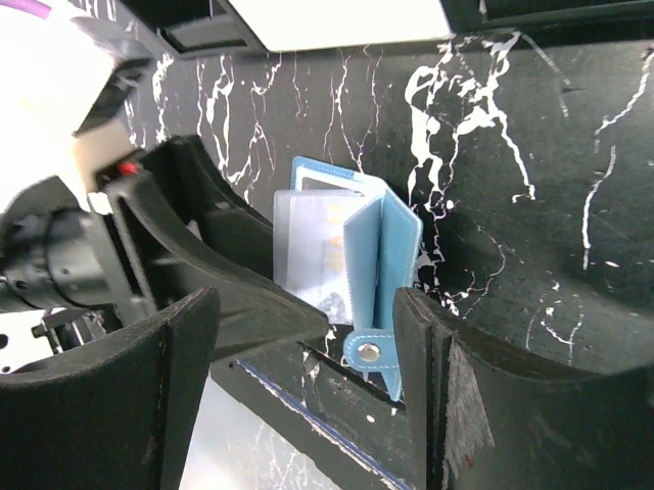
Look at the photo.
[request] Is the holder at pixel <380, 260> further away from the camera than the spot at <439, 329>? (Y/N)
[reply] Y
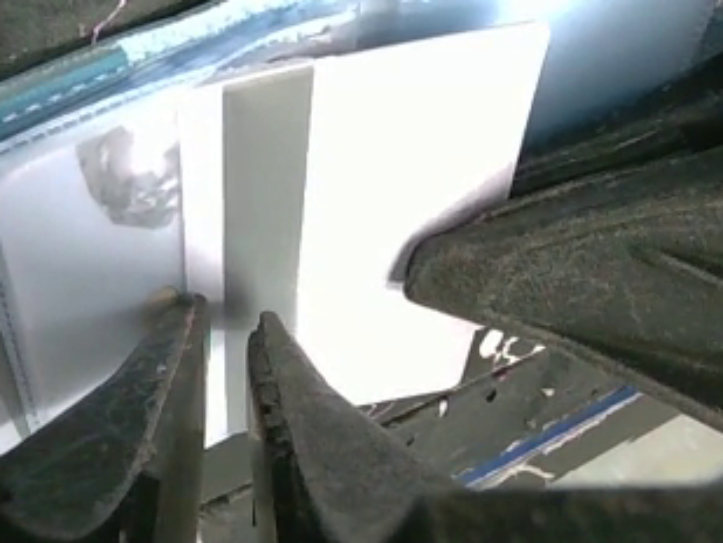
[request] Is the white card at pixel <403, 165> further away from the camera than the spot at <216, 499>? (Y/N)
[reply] N
